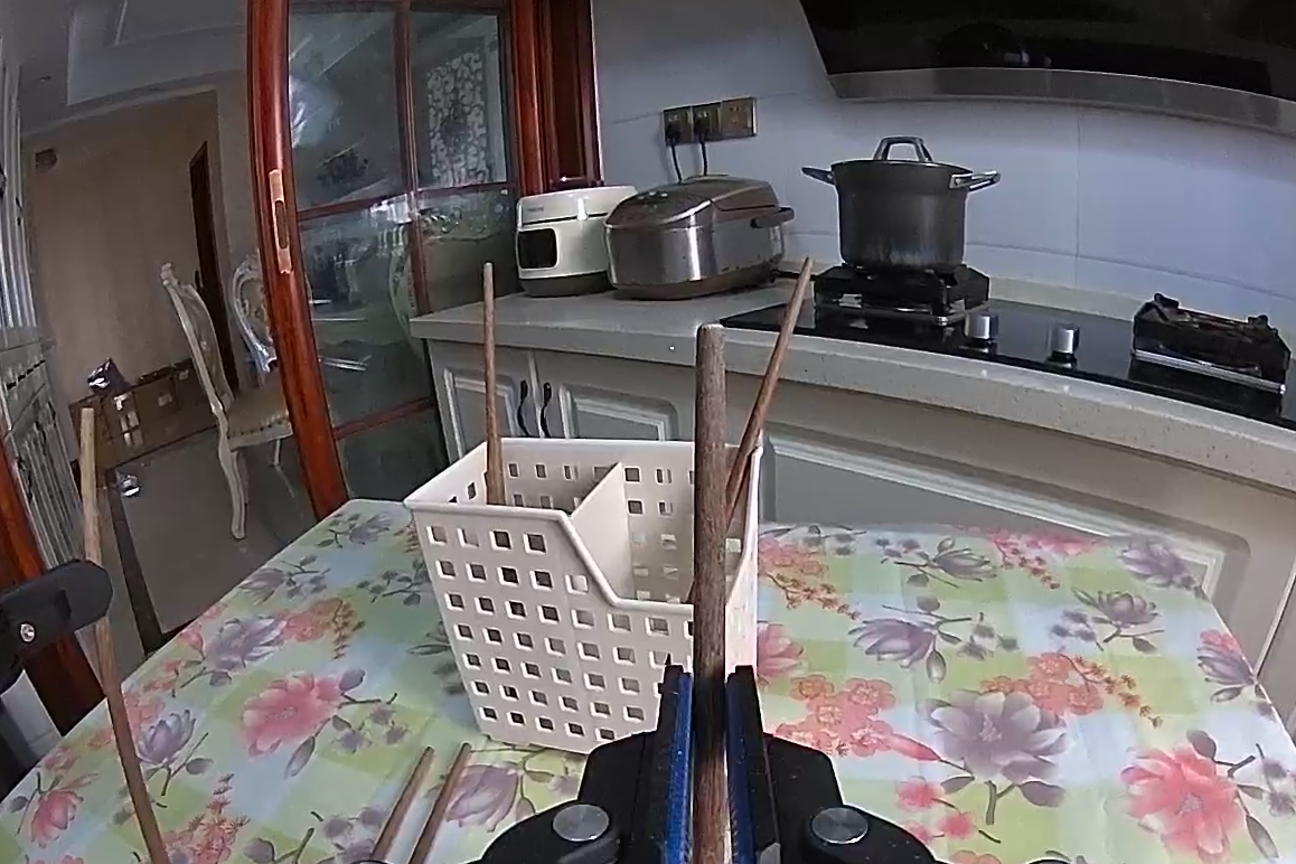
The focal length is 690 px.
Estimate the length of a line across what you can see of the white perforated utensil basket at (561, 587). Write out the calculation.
Physical size: about 16.0 cm
Opposite edges: (548, 440), (548, 747)
Size in pixels = 747 - 440 = 307 px
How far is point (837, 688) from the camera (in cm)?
38.9
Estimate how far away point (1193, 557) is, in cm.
57.2
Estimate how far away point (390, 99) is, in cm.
124.5
